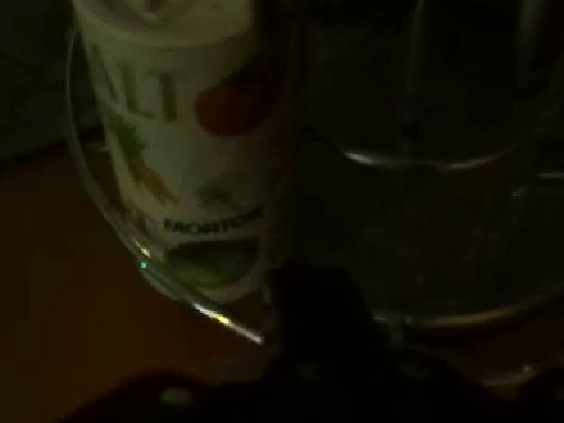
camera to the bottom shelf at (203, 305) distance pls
22.1 centimeters
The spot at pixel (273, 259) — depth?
21.8 centimeters
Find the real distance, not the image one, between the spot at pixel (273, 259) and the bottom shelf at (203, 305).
2.0 centimeters
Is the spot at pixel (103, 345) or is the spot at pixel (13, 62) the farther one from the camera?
The spot at pixel (13, 62)
